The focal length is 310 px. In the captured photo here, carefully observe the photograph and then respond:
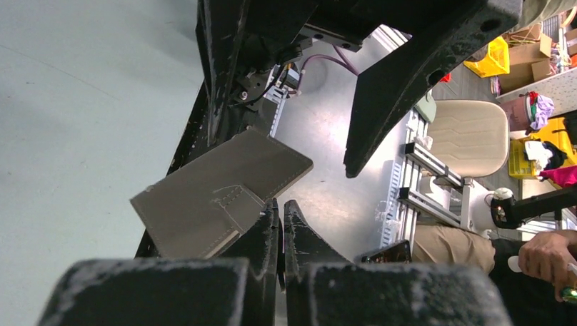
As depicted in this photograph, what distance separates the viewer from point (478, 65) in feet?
9.394

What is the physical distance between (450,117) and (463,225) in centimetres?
70.3

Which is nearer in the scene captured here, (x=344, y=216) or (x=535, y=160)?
(x=344, y=216)

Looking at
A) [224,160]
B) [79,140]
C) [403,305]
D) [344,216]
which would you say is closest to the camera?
[403,305]

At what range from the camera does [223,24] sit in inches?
5.47

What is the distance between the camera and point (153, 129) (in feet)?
1.430

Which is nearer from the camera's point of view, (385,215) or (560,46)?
(385,215)

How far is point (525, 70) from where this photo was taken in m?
3.021

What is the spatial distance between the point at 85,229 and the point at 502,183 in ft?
12.180

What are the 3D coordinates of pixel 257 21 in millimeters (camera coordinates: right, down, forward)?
(-19, -84, 182)

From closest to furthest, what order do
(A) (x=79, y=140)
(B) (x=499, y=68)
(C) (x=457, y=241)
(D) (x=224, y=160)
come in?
(D) (x=224, y=160), (A) (x=79, y=140), (C) (x=457, y=241), (B) (x=499, y=68)

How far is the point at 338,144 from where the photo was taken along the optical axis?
64.8cm

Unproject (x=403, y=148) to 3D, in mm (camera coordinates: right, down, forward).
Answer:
(292, -37, 784)

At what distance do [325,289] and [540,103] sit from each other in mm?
3748

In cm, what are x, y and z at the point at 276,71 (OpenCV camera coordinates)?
(-2.4, -17.1, 57.4)

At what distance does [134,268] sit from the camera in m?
0.033

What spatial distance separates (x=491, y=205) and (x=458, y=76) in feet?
7.627

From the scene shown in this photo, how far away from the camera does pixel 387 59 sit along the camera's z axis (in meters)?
0.187

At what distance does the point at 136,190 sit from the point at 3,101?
173 millimetres

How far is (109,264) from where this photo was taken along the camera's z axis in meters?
0.034

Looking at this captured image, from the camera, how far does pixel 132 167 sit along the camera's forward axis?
41.3cm

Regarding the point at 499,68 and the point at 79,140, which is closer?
the point at 79,140

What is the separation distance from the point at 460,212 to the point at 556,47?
3.264m
